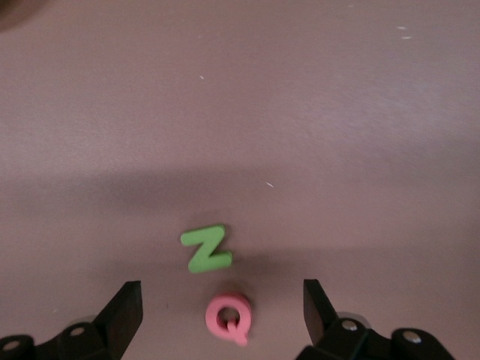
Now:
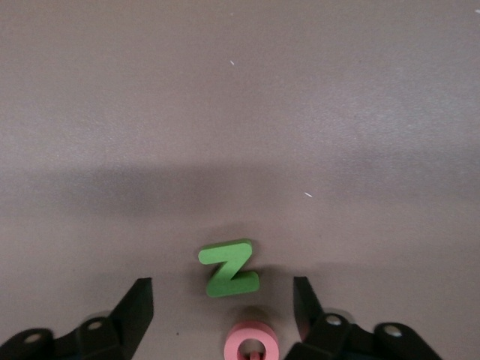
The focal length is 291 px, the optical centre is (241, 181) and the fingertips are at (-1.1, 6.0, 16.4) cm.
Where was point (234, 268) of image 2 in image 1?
[210, 248]
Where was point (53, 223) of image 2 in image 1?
[60, 217]
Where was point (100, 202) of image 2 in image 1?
[98, 197]
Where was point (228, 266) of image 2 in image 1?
[205, 247]
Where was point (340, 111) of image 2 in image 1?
[293, 114]
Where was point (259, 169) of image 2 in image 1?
[229, 165]
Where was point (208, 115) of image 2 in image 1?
[184, 121]
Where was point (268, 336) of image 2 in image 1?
[242, 304]
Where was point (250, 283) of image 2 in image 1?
[224, 260]
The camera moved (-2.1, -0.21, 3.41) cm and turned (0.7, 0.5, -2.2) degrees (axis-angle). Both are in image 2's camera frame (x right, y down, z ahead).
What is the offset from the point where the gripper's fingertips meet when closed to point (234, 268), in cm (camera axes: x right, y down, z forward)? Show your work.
In image 1: (210, 248)
Lens distortion: small
Without the rotation = (210, 248) rotated by (-0.7, -0.5, 2.2) degrees = (205, 251)
Shift in x = 205 − 234 = -29 px
Pixels from centre = 205 − 241 = -36 px
Depth = (focal length × move right − pixels from centre × move ahead) / shift = (291 × (-2.1) − (-36) × 3.41) / (-29) = (-611.1 − (-122.76)) / (-29) = -488.34 / (-29) = 16.8 cm
Right of the camera = (x − centre x) × depth / focal length = (234 − 241) × 16.8 / 291 = -0.4 cm
Down from the camera = (y − centre y) × depth / focal length = (268 − 181) × 16.8 / 291 = 5.0 cm
From the fingertips = (right, down, depth) − fingertips = (-0.4, 5.0, 16.8) − (-1.1, 6.0, 16.4) = (0.7, -1.0, 0.4) cm
Between the fingers? maybe
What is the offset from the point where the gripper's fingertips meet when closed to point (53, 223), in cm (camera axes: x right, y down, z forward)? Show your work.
In image 1: (60, 217)
Lens distortion: small
Without the rotation = (60, 217) rotated by (-0.7, -0.5, 2.2) degrees = (55, 214)
Shift in y = 214 − 223 = -9 px, too small to triangulate
Depth by eye ≈ 18.2 cm
Right of the camera ≈ -11.9 cm
Down from the camera ≈ 2.7 cm
From the fingertips = (right, down, depth) − fingertips = (-11.9, 2.7, 18.2) − (-1.1, 6.0, 16.4) = (-10.8, -3.3, 1.8) cm
Between the fingers? no
